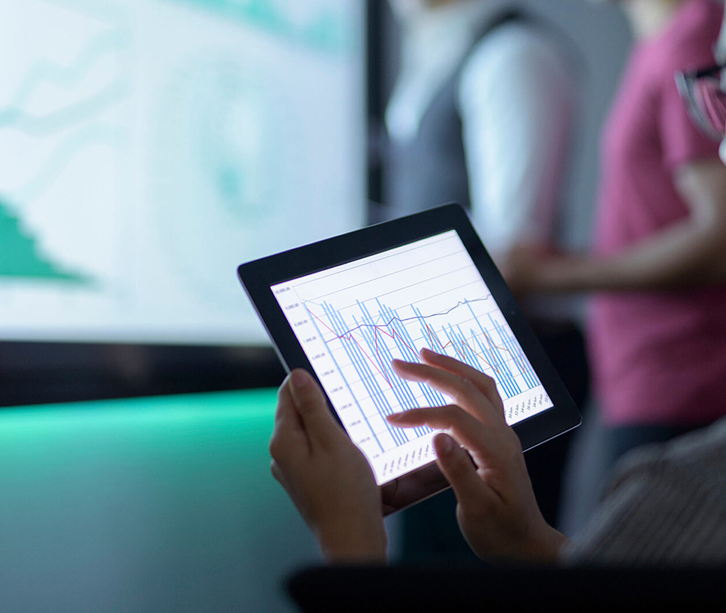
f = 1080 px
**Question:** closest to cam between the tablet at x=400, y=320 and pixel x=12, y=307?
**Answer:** tablet at x=400, y=320

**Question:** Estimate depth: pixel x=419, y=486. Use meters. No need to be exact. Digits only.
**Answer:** 0.85

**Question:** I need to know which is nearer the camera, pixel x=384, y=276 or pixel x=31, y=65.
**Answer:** pixel x=384, y=276

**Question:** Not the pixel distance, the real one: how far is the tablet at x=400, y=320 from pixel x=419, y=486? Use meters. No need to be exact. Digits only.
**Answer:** 0.13

